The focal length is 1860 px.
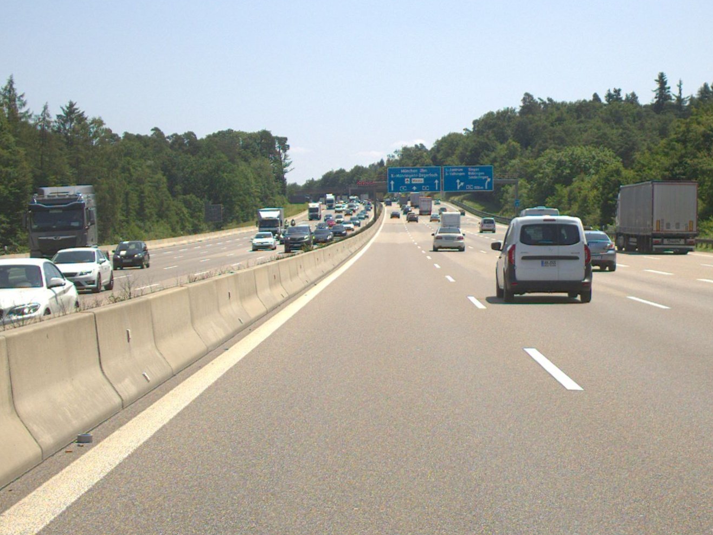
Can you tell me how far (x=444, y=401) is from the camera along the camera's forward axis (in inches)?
646

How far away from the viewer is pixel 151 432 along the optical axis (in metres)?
13.8

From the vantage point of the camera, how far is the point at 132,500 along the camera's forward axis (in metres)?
10.4

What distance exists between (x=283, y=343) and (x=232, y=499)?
1382 cm

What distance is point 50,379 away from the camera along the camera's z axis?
1287 cm

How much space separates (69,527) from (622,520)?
9.38ft

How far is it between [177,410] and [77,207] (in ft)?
207

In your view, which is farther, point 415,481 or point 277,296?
point 277,296

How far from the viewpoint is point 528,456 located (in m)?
12.5

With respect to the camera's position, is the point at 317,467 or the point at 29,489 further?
the point at 317,467

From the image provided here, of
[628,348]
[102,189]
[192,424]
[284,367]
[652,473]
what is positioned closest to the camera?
[652,473]

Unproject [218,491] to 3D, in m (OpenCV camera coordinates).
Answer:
(-0.79, 1.28, 10.72)

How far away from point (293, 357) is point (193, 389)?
4.42m

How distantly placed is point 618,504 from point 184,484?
2589 millimetres

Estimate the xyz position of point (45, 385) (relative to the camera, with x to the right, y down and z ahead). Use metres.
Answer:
(-2.11, 0.79, 12.69)

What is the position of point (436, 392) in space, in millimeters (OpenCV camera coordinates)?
(746, 1150, 17318)

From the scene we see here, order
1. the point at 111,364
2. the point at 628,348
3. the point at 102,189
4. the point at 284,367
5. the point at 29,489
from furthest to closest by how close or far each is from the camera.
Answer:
the point at 102,189 → the point at 628,348 → the point at 284,367 → the point at 111,364 → the point at 29,489

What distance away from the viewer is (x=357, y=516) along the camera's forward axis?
988cm

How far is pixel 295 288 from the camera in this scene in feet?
126

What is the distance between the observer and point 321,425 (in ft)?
47.5

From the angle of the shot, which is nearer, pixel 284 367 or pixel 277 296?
pixel 284 367

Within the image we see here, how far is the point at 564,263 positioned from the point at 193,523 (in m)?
27.4

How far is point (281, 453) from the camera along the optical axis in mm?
12571
